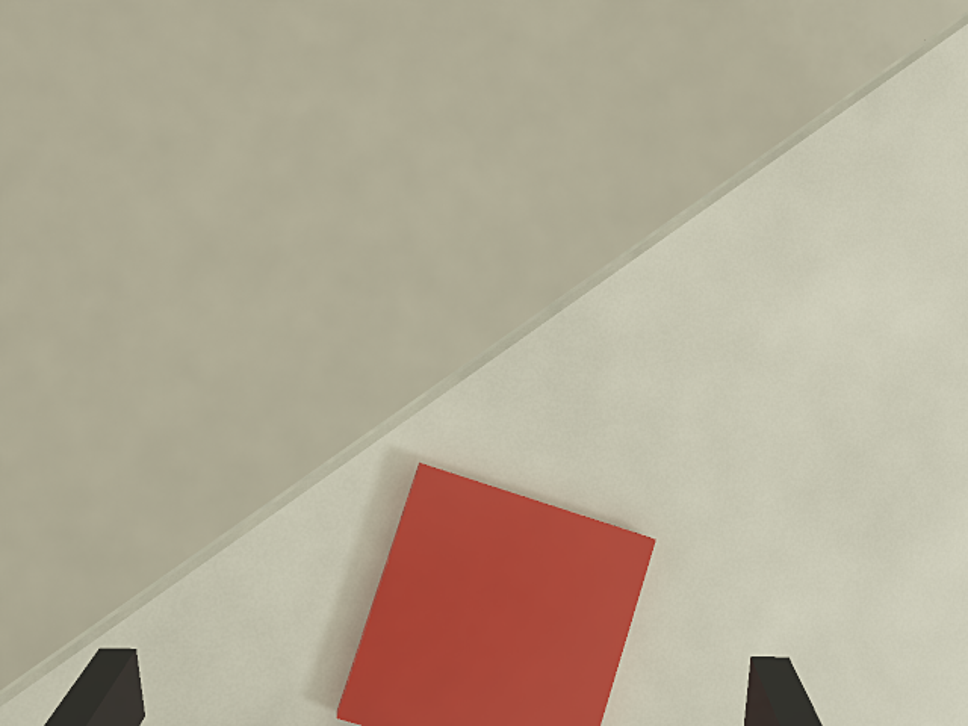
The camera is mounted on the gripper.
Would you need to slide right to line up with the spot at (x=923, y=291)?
Yes
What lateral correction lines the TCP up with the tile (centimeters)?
0.9cm to the right
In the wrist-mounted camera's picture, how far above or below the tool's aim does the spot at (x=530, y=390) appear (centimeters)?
2.4cm up
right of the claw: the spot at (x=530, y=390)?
Yes
